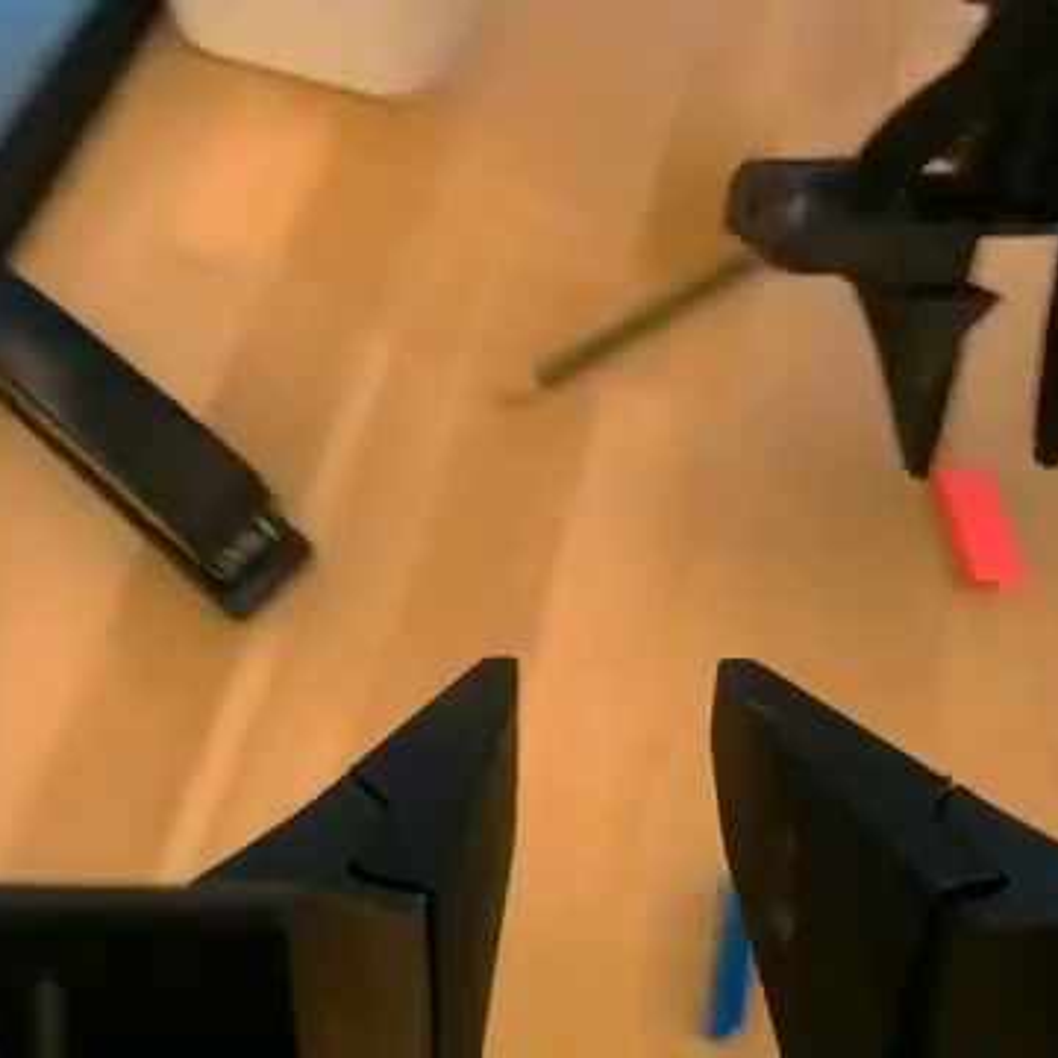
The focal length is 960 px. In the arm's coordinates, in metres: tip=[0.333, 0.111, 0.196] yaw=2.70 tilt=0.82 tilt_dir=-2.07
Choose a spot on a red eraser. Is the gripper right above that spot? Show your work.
Red eraser: pixel (983, 539)
Going straight down, the gripper lands at: (537, 902)
Offset right in the image ~ 0.164 m
Offset up in the image ~ 0.124 m
Image right, in the arm's axes = (cos(yaw), sin(yaw)) = (cos(2.70), sin(2.70)) = (-0.904, 0.427)
Image up, in the arm's axes = (-sin(yaw), cos(yaw)) = (-0.427, -0.904)
Move = offset right * image right + offset up * image up = 0.164 * (-0.904, 0.427) + 0.124 * (-0.427, -0.904) = (-0.201, -0.042) m
Target = tip + move = (0.333, 0.111) + (-0.201, -0.042) = (0.132, 0.069) m
Distance to move = sqrt((-0.201)**2 + (-0.042)**2) = 0.205 m
Lined up (within 0.02 m)? 0.205 >= 0.02, so no
